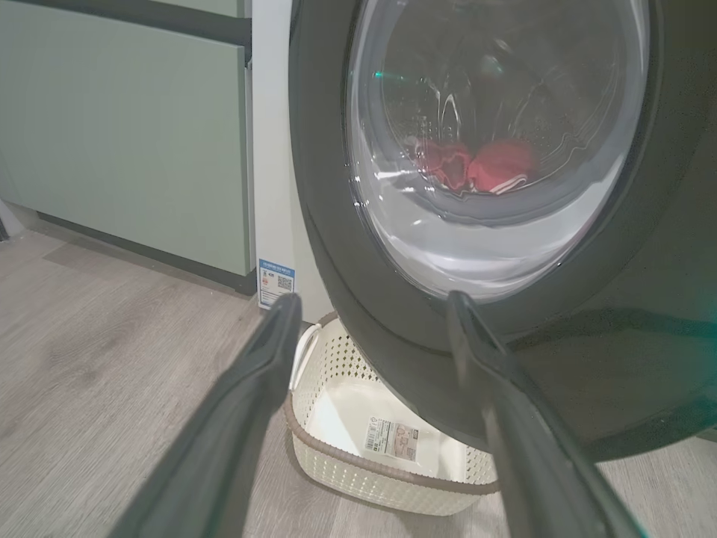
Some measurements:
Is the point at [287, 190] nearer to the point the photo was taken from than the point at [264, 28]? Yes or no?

no

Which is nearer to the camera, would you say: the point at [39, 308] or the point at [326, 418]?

The point at [326, 418].

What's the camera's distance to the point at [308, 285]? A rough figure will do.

I'd estimate 68 cm.

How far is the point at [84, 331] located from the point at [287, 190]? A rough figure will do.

It comes to 48 cm.

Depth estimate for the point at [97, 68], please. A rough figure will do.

About 58 cm from the camera.

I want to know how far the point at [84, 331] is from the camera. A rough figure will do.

Looks like 70 cm.

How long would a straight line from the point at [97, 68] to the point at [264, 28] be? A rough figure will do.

It's about 30 cm.

